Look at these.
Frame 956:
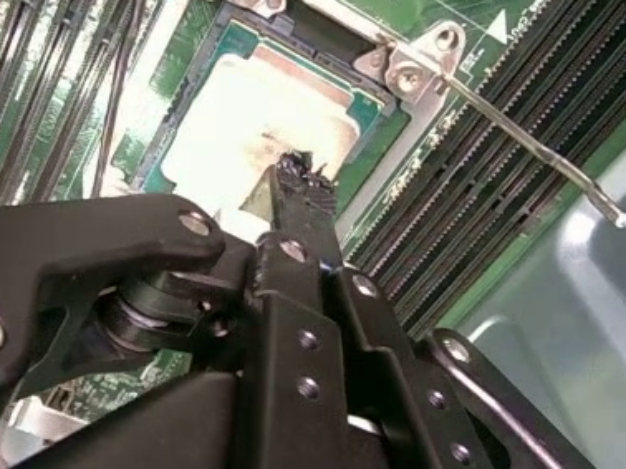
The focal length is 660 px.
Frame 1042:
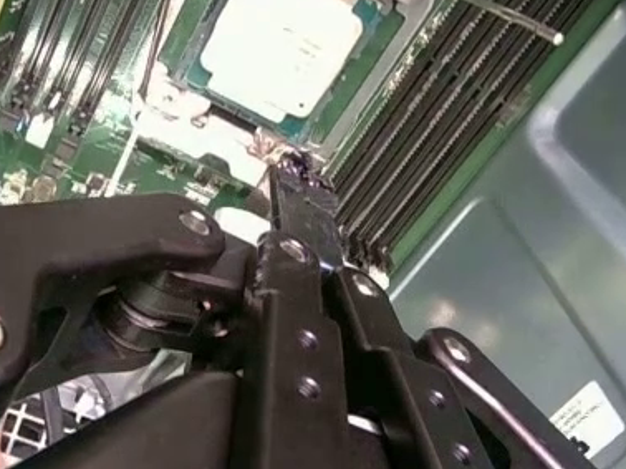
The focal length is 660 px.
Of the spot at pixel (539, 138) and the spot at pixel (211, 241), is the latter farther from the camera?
No
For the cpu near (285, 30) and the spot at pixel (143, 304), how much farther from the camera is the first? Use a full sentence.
The range offset of the cpu near (285, 30) beyond the spot at pixel (143, 304) is 4.1 in.
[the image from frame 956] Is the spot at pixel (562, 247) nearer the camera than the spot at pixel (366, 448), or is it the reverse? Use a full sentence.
Of the spot at pixel (366, 448) and the spot at pixel (562, 247), the one nearer the lens is the spot at pixel (366, 448).
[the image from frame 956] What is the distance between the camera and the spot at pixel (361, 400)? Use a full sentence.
The camera sees the spot at pixel (361, 400) at a depth of 4.2 in.
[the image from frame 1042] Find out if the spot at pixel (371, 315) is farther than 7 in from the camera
No
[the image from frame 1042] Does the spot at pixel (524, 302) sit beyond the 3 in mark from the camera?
Yes
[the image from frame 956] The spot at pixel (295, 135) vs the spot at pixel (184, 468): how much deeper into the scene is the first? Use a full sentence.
Seen from the camera, the spot at pixel (295, 135) lies further off than the spot at pixel (184, 468) by about 4.0 in.
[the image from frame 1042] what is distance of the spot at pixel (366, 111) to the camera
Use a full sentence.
From the lens, the spot at pixel (366, 111) is about 9.2 in away.
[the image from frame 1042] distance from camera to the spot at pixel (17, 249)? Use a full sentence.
The distance from the camera to the spot at pixel (17, 249) is 3.2 in.
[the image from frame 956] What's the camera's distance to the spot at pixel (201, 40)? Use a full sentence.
The distance between the lens and the spot at pixel (201, 40) is 6.4 in.
